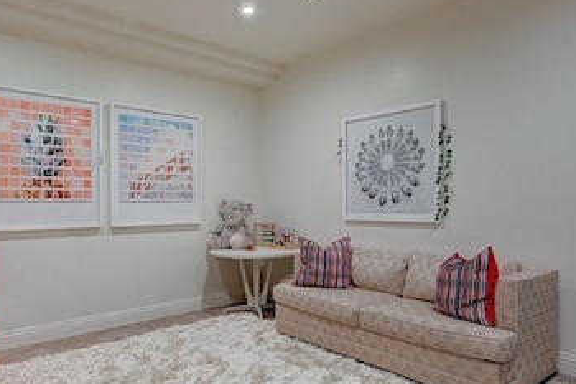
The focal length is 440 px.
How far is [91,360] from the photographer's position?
9.55ft

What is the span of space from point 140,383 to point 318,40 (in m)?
3.26

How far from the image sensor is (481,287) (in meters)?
2.59

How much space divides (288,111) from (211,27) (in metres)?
1.34

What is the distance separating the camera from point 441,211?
11.3 feet

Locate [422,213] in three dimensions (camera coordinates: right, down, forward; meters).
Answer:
(1.07, 0.18, 3.55)

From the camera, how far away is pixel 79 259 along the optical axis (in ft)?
12.1

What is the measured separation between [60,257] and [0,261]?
43cm

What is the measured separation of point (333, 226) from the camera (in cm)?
430

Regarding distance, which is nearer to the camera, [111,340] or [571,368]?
[571,368]

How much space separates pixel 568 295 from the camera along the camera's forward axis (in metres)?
2.83

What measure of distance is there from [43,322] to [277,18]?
3.14m

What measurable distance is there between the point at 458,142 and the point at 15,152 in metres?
3.44

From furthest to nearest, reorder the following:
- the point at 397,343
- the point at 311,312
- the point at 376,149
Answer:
the point at 376,149
the point at 311,312
the point at 397,343

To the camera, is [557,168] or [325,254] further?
[325,254]

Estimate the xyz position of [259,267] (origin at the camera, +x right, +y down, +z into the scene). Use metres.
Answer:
(-0.30, 0.79, 4.44)

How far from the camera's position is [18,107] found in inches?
134

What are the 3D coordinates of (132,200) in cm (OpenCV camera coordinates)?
(-146, 8, 402)

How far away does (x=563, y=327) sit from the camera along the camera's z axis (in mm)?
2832

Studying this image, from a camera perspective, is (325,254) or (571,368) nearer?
(571,368)

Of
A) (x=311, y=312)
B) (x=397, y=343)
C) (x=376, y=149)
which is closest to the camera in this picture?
(x=397, y=343)

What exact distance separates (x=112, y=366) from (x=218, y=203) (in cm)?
221

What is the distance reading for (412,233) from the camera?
3.65 m
